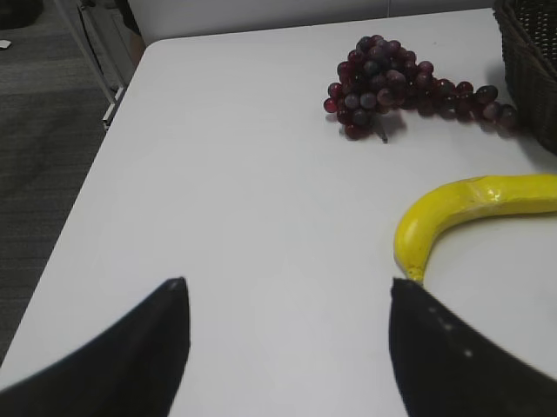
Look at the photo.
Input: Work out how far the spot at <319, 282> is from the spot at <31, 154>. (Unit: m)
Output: Roughly 1.372 meters in a straight line.
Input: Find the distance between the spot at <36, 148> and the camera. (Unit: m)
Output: The camera is 1.433 meters from the spot at <36, 148>.
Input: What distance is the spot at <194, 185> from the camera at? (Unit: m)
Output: That's 0.446 meters.
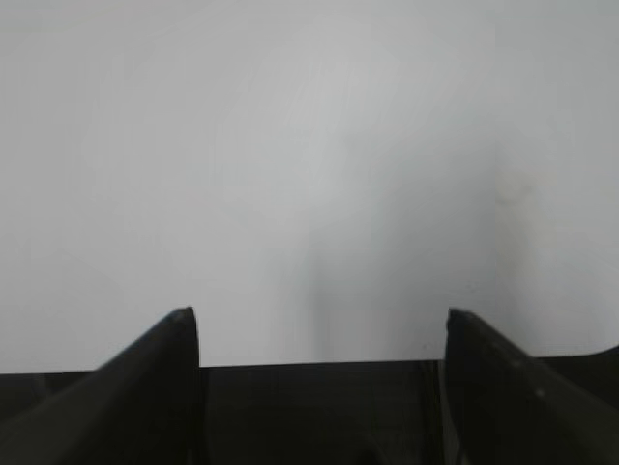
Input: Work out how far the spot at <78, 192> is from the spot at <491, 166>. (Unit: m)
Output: Roughly 0.219 meters in a straight line.
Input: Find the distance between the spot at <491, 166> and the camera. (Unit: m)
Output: The camera is 0.229 meters from the spot at <491, 166>.
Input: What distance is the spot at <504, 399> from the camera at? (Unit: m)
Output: That's 0.085 meters.
